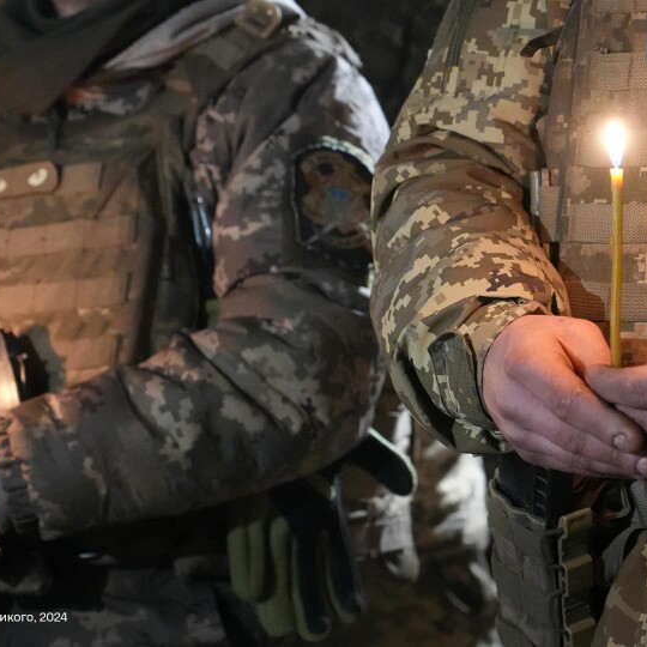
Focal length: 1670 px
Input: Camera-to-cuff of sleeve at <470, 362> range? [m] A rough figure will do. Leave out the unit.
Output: 1.10
